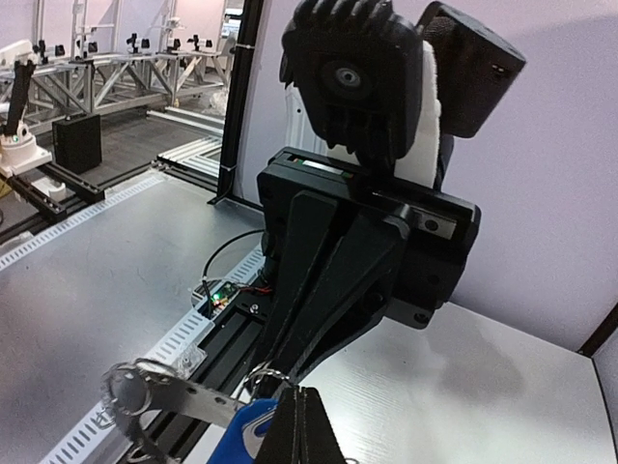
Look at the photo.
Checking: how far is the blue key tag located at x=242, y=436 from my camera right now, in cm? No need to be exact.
Roughly 10 cm.
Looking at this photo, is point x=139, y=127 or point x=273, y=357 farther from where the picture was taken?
Point x=139, y=127, I'd say.
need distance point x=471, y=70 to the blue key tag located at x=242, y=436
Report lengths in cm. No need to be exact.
I get 18 cm.
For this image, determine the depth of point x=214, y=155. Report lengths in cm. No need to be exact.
Maybe 99 cm.
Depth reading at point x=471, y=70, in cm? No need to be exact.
Point x=471, y=70 sits about 13 cm away.
